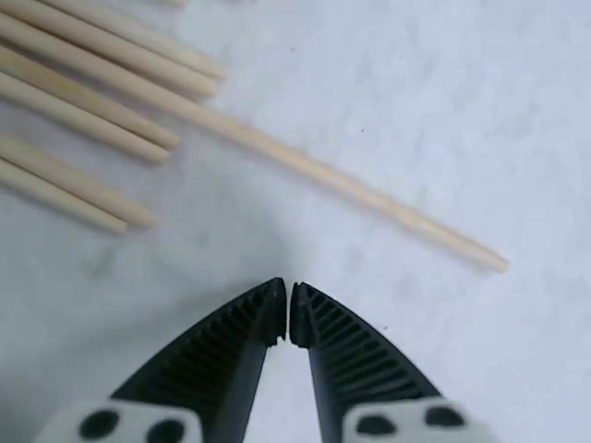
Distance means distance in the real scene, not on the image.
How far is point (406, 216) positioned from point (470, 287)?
0.137 ft

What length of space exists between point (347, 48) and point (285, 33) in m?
0.02

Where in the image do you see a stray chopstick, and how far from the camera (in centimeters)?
(369, 197), 15.4 centimeters

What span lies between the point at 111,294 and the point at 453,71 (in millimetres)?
146

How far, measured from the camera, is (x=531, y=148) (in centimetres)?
17.1

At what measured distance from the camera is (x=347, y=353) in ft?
0.31

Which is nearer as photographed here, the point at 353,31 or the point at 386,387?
the point at 386,387

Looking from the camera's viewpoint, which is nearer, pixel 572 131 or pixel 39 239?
pixel 39 239

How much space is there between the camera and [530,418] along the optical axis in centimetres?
18.4

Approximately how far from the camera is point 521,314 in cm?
17.7

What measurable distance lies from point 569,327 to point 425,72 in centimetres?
12.8

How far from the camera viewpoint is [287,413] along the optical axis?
6.13 inches

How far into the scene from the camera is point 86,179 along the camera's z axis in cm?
12.9

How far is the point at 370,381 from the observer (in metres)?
0.09

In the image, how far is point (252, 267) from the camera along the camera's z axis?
14.5 centimetres

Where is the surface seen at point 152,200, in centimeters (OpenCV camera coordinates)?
(-4.9, -0.7, 13.5)

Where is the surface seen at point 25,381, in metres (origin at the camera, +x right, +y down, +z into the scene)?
(-0.087, 0.050, 0.130)

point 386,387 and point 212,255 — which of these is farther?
point 212,255
